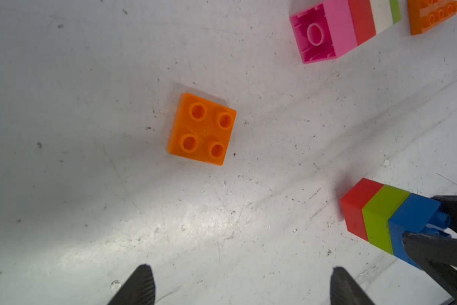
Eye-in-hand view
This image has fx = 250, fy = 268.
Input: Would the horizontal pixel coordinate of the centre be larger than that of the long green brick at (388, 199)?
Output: no
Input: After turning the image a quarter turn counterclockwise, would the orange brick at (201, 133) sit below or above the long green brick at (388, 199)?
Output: below
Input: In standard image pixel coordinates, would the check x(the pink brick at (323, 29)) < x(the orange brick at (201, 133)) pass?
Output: no
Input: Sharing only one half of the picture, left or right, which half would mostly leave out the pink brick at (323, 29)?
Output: left
